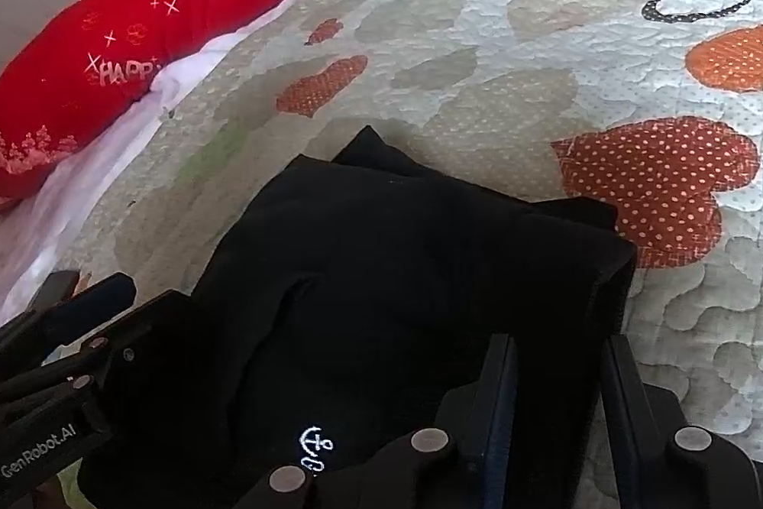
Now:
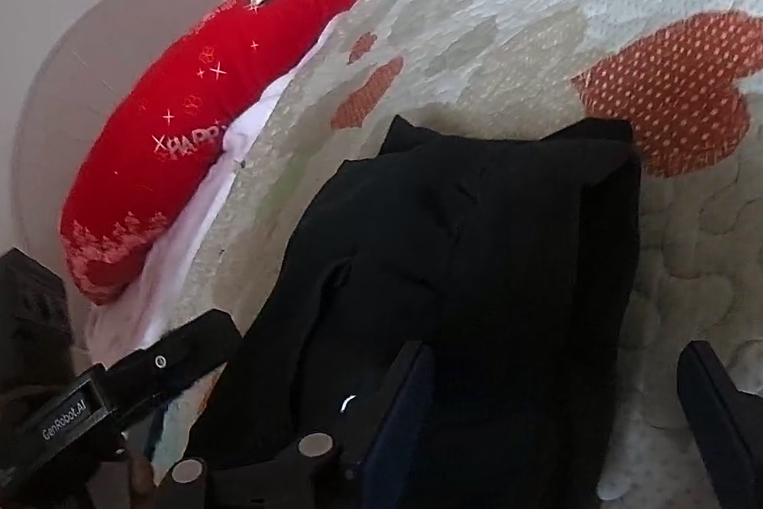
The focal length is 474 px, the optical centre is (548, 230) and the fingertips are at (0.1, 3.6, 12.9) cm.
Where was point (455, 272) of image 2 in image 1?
[455, 328]
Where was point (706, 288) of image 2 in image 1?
[664, 377]
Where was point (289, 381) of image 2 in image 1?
[231, 390]
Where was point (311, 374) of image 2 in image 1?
[257, 390]
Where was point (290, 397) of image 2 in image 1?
[228, 411]
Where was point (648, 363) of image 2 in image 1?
[603, 436]
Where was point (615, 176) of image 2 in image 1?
[620, 271]
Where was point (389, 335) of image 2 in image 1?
[373, 377]
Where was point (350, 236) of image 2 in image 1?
[322, 251]
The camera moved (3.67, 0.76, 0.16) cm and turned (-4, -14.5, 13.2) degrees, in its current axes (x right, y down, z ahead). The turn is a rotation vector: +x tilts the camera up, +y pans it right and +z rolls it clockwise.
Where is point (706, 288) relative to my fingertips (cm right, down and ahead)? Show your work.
In image 1: (664, 377)
Lens distortion: small
With the camera's turn undone = (664, 377) rotated by (4, 14.5, -13.2) degrees = (829, 308)
Parallax in x = 829 - 706 = 123 px
Pixels from centre = 829 - 548 = 281 px
Depth = (focal length * move right - pixels from centre * move ahead) / parallax = (474 * 3.67 - 281 * 0.16) / 123 = (1739.58 - 44.96) / 123 = 1694.62 / 123 = 13.8 cm
Right of the camera ~ 4.8 cm
Down from the camera ~ 1.8 cm
Offset = (right, down, depth) - fingertips = (4.8, 1.8, 13.8) - (0.1, 3.6, 12.9) = (4.7, -1.8, 0.9) cm
Would closing now pinch that exact spot? maybe
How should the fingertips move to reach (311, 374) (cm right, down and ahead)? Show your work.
In image 1: (257, 390)
Lens distortion: large, but it mostly cancels out here
With the camera's turn undone = (257, 390) rotated by (4, 14.5, -13.2) degrees = (440, 382)
Parallax in x = 440 - 311 = 129 px
Pixels from centre = 440 - 548 = -108 px
Depth = (focal length * move right - pixels from centre * move ahead) / parallax = (474 * 3.67 - (-108) * 0.16) / 129 = (1739.58 - (-17.28)) / 129 = 1756.86 / 129 = 13.6 cm
Right of the camera ~ -7.8 cm
Down from the camera ~ 4.7 cm
Offset = (right, down, depth) - fingertips = (-7.8, 4.7, 13.6) - (0.1, 3.6, 12.9) = (-7.9, 1.1, 0.7) cm
Would closing now pinch that exact spot? no
